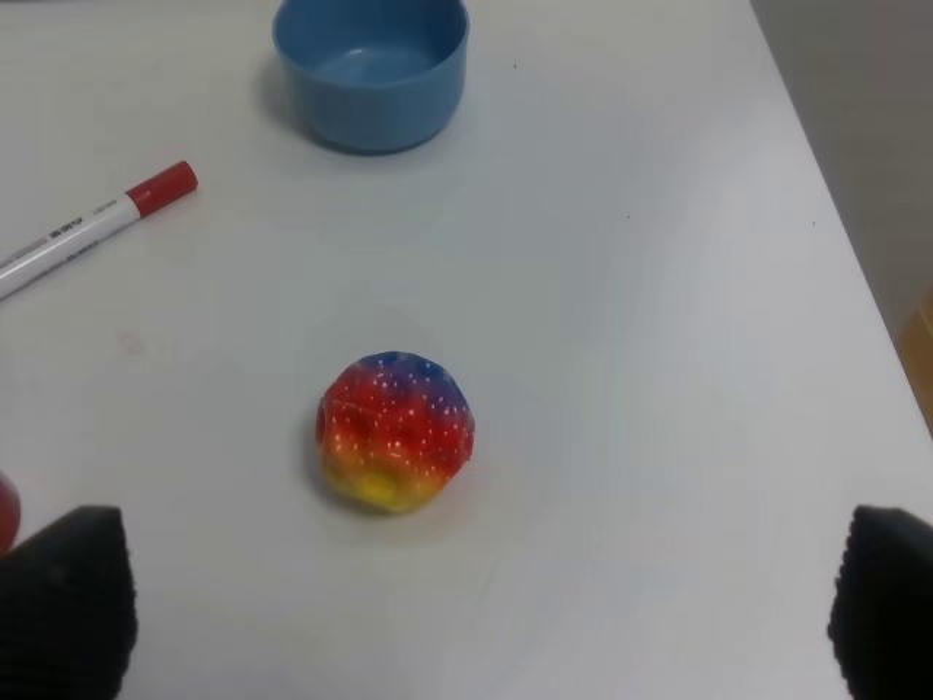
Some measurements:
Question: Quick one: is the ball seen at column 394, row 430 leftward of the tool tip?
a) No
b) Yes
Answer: b)

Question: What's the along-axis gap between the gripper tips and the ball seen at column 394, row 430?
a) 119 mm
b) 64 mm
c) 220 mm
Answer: c)

